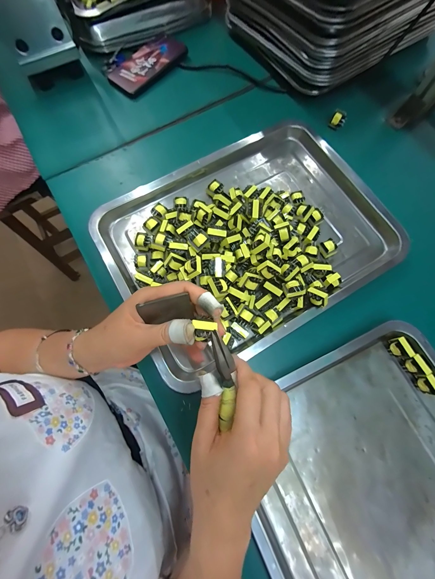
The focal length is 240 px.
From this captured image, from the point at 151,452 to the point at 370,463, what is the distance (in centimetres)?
27.1

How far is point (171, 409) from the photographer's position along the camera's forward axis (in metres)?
0.302

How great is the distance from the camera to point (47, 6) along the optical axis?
1.216 feet

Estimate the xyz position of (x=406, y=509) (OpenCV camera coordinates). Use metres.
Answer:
(0.213, 0.248, 0.267)

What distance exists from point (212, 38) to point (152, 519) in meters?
0.801

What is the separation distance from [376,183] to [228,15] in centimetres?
44.6

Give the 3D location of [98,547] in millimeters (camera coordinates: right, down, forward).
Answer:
(-93, 201, 185)

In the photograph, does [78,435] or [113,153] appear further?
[113,153]

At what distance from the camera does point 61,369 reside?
0.913ft

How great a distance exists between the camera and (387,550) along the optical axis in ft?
0.821

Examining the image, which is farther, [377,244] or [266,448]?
[377,244]

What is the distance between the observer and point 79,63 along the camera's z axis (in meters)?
0.443

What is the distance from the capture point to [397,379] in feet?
1.007

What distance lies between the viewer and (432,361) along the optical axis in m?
0.292

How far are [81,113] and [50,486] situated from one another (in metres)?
0.566

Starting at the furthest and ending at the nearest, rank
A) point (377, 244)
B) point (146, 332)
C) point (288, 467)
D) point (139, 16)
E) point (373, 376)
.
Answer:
1. point (139, 16)
2. point (377, 244)
3. point (373, 376)
4. point (288, 467)
5. point (146, 332)

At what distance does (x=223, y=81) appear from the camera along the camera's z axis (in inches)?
17.65

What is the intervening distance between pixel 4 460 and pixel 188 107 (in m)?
0.545

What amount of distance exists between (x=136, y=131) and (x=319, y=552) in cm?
63.4

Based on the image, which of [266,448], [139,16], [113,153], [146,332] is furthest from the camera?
[139,16]

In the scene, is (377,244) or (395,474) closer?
(395,474)

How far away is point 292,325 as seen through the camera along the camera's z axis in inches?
11.84

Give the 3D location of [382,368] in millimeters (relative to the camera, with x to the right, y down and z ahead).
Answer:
(216, 103, 310)
